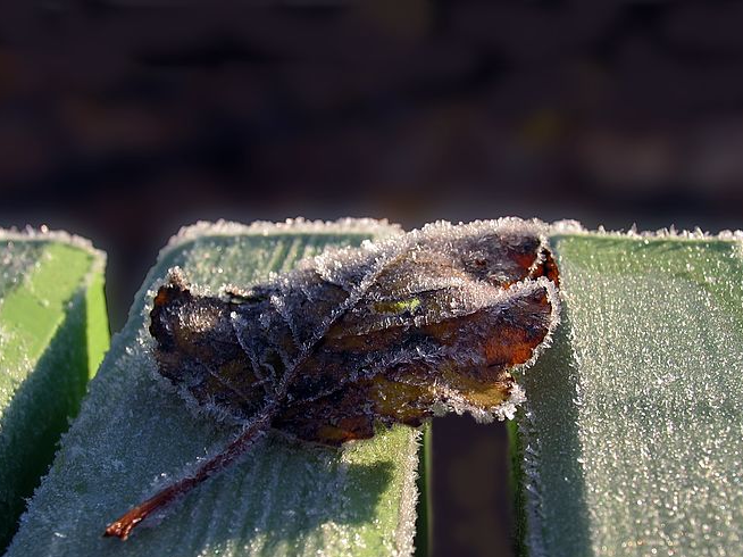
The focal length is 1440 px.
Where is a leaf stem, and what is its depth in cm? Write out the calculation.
Position in the image: (190, 480)
Opposite edges: (106, 537), (272, 415)
Size in pixels = √((272 − 106)² + (537 − 415)²) = 206 px
True size ≈ 2.8 cm
Distance from the camera = focal length × true size / size in pixels = 1440 × 2.8 / 206 = 19.6 cm
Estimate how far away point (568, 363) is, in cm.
21.7
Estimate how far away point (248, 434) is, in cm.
20.2
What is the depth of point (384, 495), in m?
0.197
